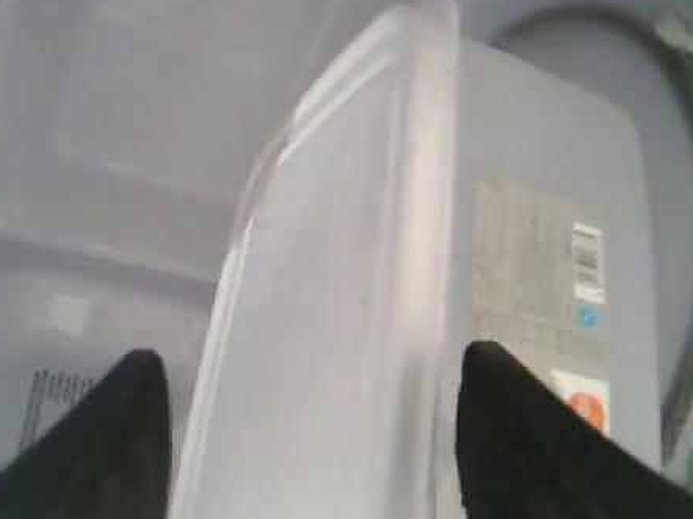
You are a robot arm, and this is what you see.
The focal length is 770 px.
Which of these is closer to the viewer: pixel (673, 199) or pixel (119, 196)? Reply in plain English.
Comparing pixel (673, 199) and pixel (119, 196), the smaller distance from the camera belongs to pixel (673, 199).
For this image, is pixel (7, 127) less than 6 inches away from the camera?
No.
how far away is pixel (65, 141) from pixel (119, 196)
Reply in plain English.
A string stretched from pixel (119, 196) to pixel (65, 141) would measure 1.5 inches.
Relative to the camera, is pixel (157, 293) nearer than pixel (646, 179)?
No.
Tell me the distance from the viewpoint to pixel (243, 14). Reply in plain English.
The z-distance from the camera to pixel (243, 14) is 13.4 inches.
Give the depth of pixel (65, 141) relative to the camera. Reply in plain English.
The estimated depth of pixel (65, 141) from the camera is 14.5 inches.
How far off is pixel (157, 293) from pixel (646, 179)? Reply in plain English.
The vector from pixel (646, 179) to pixel (157, 293) has a length of 10.3 inches.
